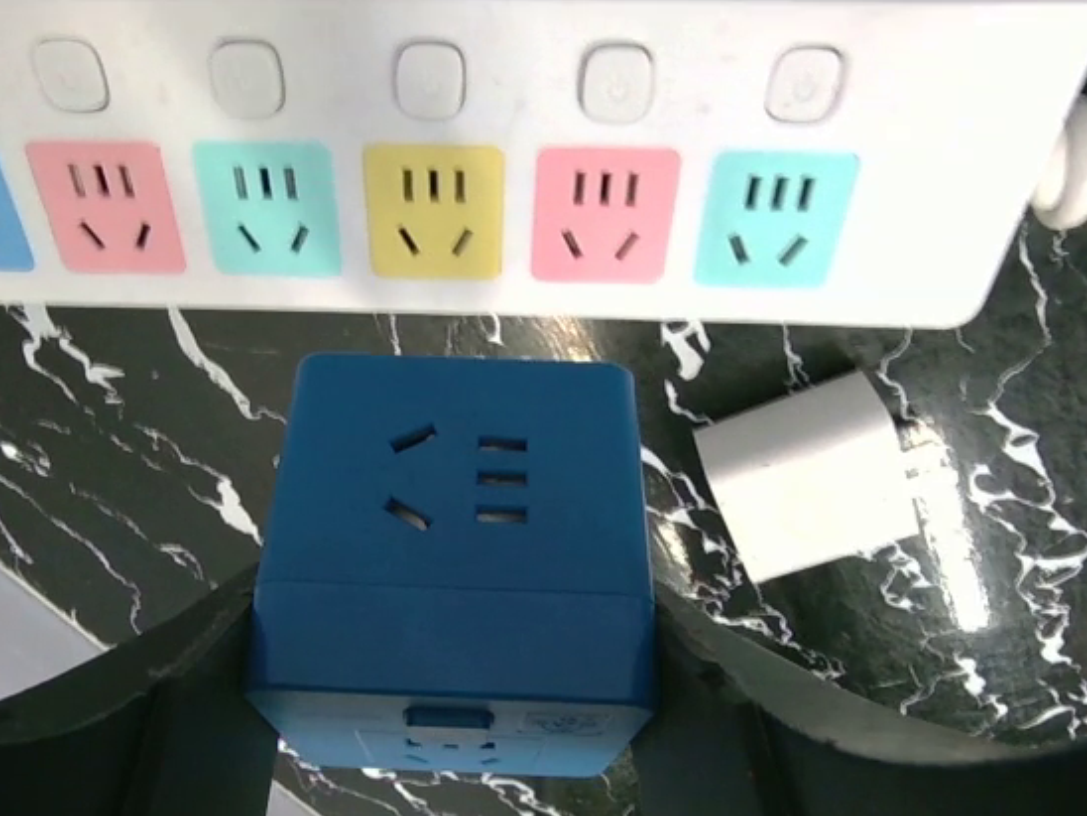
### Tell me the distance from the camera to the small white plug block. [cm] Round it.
~24 cm

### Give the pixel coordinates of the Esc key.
not found

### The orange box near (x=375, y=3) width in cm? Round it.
not found

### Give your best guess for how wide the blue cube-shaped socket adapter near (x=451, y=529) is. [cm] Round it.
~6 cm

